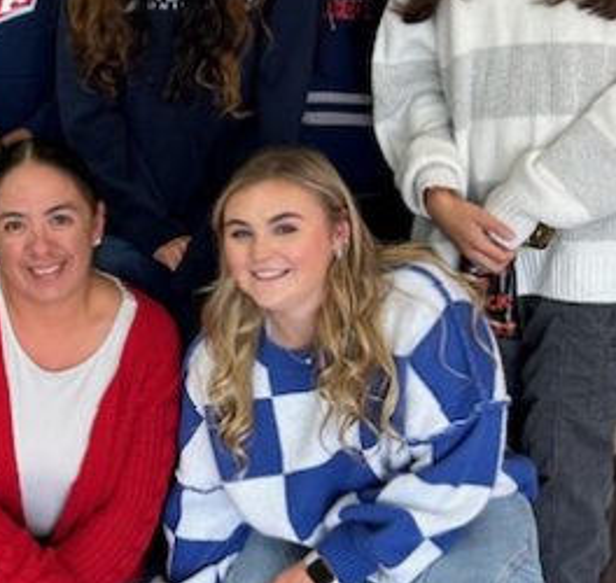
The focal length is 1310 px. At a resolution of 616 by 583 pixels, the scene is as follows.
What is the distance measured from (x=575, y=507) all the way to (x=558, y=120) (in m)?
0.59

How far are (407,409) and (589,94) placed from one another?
51 centimetres

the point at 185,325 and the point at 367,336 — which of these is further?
the point at 185,325

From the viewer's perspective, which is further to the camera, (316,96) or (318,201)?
(316,96)

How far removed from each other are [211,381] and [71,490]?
286mm

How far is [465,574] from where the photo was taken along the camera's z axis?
6.02 ft

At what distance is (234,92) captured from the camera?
1968mm

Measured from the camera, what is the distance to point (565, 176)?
1.84m

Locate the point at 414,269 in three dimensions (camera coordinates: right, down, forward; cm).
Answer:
(15, -3, 184)

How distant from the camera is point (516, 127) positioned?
1.90 metres

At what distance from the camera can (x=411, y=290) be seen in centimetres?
182

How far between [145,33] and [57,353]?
0.51 metres

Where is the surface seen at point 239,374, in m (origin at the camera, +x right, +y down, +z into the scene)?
(-0.10, 0.11, 1.81)

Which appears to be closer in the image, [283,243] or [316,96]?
[283,243]

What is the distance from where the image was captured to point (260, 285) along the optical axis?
5.72ft

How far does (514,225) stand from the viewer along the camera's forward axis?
6.15ft

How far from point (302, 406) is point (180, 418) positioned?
0.63 feet

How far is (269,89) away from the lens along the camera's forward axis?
2.00 metres

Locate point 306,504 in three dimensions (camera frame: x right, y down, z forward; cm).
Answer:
(0, 30, 187)

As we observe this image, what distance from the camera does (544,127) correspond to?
189cm

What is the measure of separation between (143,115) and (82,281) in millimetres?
315
